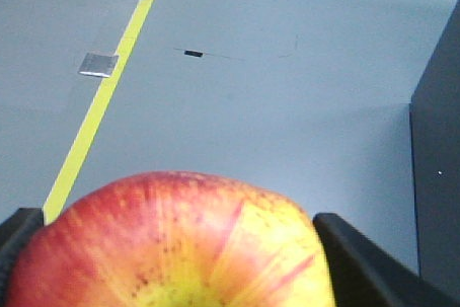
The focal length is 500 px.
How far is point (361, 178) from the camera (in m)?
1.420
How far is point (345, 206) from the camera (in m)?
1.366
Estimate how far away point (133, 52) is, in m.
1.801
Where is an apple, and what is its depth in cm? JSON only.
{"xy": [173, 275], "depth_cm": 9.8}
